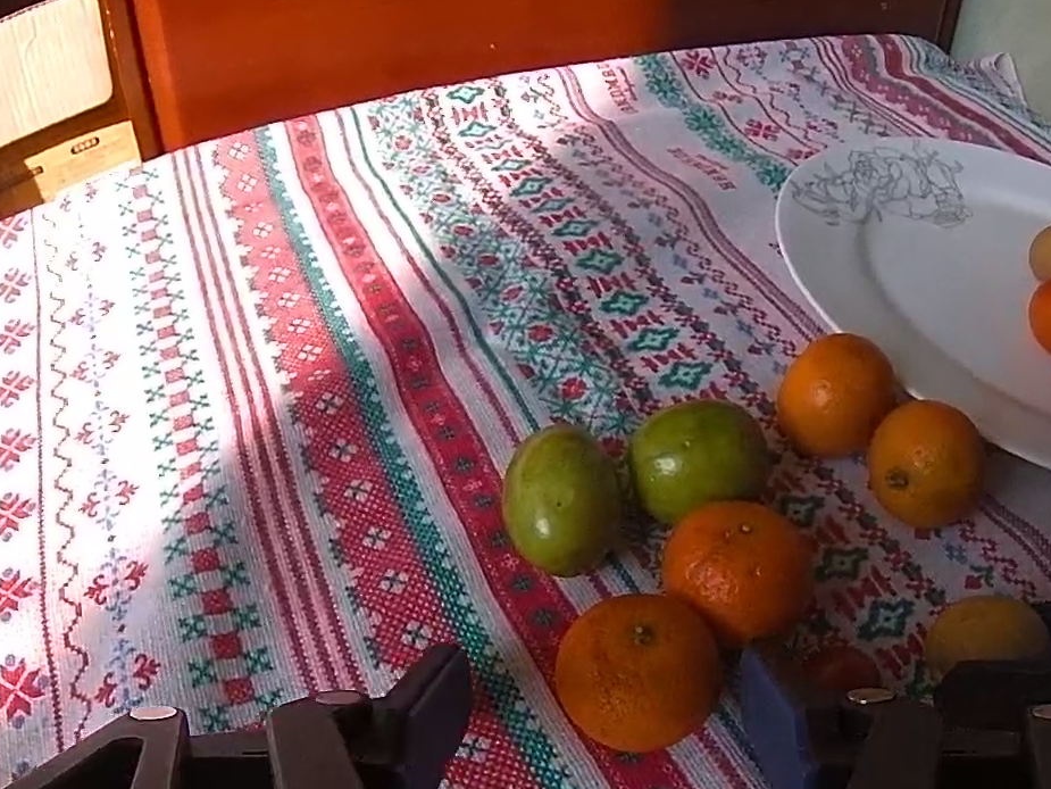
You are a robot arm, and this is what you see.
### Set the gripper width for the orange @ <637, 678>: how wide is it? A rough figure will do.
32 millimeters

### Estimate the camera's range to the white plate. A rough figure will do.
294 millimeters

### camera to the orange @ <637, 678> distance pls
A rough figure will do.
154 millimeters

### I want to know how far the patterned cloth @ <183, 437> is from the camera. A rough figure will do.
213 millimeters

